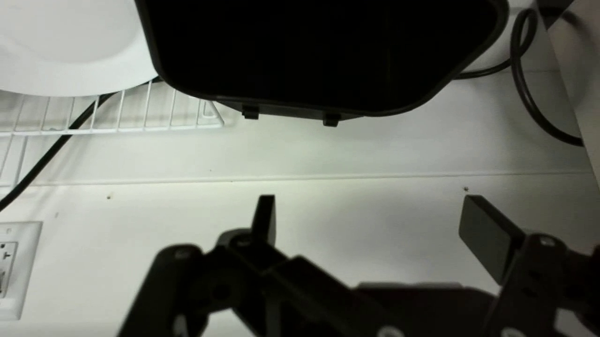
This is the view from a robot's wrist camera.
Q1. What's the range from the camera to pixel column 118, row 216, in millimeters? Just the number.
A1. 450

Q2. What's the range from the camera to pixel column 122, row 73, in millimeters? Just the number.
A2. 434

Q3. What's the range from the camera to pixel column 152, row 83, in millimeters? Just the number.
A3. 479

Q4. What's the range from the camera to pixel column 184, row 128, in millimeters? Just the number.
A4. 437

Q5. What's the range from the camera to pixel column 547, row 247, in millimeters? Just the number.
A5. 112

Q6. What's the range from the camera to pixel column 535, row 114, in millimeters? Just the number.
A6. 356

